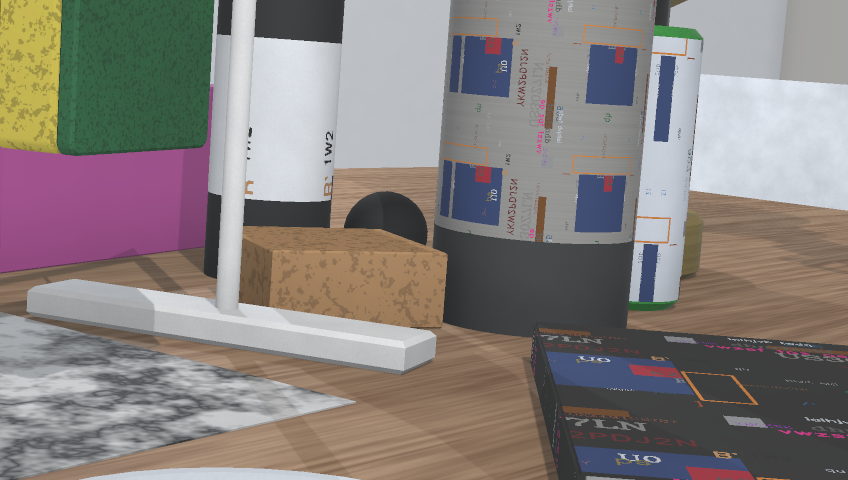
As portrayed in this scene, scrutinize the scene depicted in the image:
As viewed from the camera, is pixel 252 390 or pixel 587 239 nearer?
pixel 252 390

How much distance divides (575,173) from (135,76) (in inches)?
8.76

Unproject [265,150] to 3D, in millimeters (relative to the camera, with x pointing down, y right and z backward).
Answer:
(-42, -74, -688)

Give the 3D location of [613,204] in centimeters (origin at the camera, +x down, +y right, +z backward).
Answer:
(-1.5, 7.9, -61.7)

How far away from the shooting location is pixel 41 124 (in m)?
0.419

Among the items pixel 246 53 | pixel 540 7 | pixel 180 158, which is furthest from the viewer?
pixel 180 158

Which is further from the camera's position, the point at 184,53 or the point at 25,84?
the point at 184,53

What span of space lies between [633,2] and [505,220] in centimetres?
10.4

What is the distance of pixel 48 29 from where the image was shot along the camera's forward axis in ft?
1.361

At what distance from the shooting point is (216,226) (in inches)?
27.66

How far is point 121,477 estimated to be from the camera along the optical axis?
266 mm

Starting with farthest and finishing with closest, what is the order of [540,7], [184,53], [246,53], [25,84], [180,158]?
1. [180,158]
2. [540,7]
3. [246,53]
4. [184,53]
5. [25,84]

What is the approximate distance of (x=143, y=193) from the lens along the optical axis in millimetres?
755

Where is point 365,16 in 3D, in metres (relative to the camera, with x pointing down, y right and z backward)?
(-0.579, -0.152, -3.836)

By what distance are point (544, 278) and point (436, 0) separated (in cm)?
336.9

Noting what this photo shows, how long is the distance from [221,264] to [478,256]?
0.379 ft

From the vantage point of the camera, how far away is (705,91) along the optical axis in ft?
5.688

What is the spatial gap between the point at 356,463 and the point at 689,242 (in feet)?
1.453

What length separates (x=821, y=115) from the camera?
66.59 inches

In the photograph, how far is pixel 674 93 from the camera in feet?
2.256

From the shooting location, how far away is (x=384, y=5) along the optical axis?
12.645 ft

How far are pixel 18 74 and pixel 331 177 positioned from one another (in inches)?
11.91
